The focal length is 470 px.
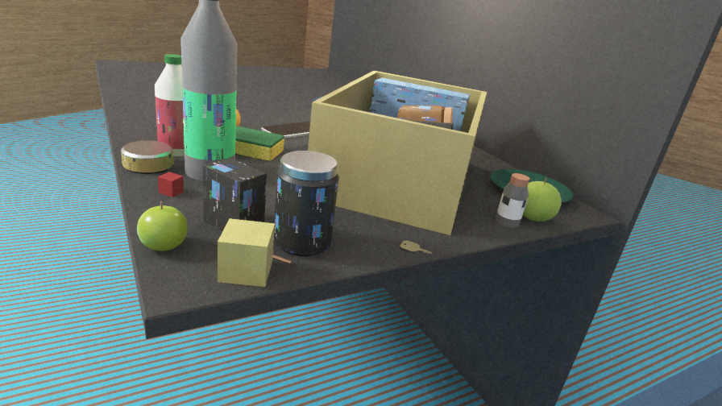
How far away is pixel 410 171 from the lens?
0.74m

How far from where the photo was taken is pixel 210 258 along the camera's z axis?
0.62m

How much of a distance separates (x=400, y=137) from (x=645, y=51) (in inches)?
19.73

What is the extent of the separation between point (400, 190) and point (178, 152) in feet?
1.48

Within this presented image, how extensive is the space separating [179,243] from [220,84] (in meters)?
0.29

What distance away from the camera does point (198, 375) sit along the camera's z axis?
127.4 cm

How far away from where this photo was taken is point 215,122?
787 mm

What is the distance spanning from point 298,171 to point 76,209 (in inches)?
69.65

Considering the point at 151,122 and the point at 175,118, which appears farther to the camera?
the point at 151,122

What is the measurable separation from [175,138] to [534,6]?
821 mm

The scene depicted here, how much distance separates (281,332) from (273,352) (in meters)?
0.09

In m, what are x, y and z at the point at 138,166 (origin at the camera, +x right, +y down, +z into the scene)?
(-0.385, -0.063, 0.809)

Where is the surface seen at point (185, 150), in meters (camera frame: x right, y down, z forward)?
(-0.308, -0.093, 0.821)

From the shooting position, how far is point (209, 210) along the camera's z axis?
0.69 metres

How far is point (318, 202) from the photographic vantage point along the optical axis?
0.61 meters

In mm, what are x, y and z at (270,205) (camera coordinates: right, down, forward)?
(-150, 5, 776)

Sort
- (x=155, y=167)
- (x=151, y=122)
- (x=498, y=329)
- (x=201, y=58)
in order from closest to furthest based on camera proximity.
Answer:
(x=201, y=58) < (x=155, y=167) < (x=151, y=122) < (x=498, y=329)

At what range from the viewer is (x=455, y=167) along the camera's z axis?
720 millimetres

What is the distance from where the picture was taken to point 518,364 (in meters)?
1.20

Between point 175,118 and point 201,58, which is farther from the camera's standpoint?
point 175,118

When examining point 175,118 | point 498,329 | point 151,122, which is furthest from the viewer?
point 498,329

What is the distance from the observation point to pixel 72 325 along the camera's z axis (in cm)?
137.9

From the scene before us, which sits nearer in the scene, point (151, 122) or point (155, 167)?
point (155, 167)
